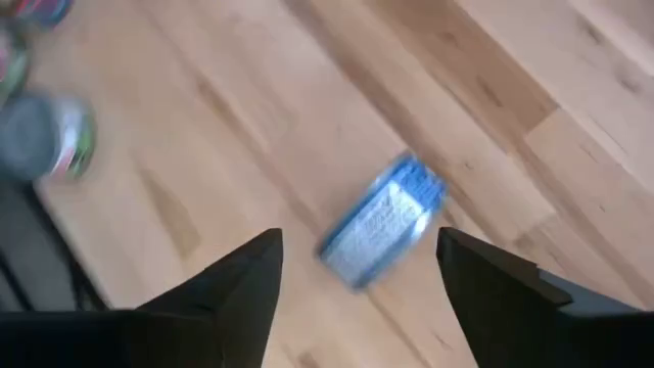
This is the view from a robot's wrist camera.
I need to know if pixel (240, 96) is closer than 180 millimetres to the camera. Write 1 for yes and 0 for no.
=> 0
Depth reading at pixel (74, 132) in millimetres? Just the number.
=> 299
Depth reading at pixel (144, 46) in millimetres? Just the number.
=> 301
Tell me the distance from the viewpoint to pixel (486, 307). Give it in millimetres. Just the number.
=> 77
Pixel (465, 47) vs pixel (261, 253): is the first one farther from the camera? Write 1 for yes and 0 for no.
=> 1
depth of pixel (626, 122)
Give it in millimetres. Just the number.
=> 196
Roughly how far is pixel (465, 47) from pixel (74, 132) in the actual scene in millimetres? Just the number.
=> 338
